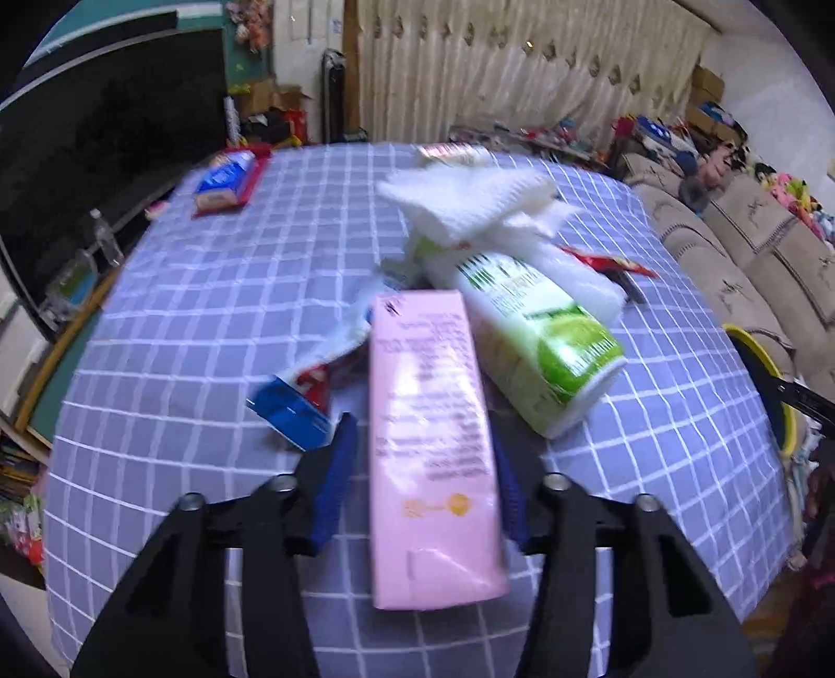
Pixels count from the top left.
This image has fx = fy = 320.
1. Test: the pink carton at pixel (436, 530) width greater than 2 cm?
yes
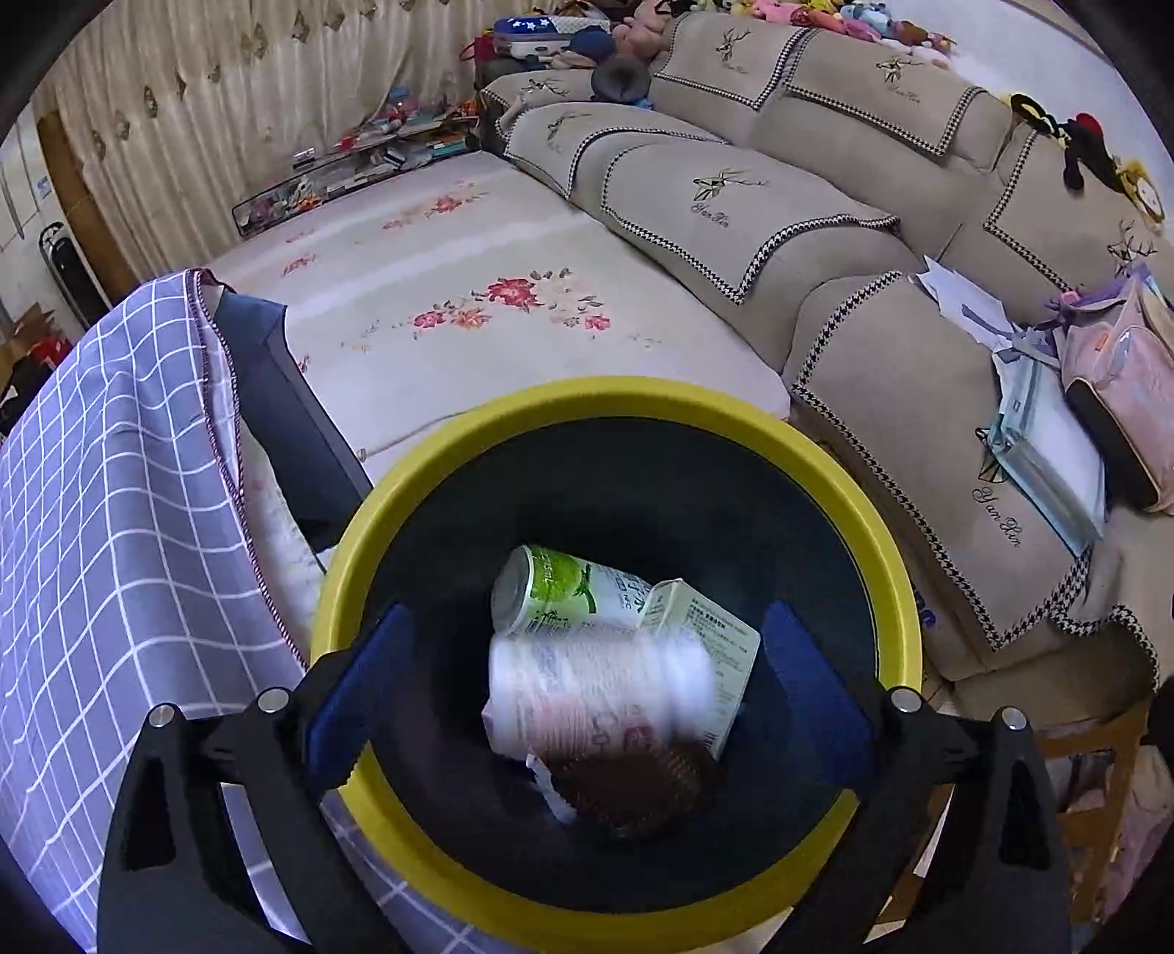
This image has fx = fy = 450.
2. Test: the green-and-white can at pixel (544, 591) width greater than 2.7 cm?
yes
